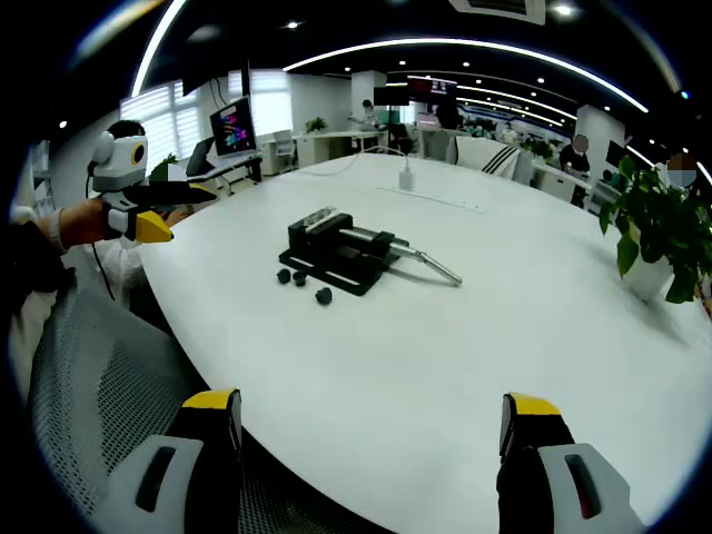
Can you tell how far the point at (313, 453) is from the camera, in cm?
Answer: 13.5
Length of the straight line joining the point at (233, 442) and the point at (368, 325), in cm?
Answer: 18.1
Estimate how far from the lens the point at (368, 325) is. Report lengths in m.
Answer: 0.234
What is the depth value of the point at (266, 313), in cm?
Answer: 24.8
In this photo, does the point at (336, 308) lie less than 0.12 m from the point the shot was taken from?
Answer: nope
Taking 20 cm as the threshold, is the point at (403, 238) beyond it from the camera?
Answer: yep
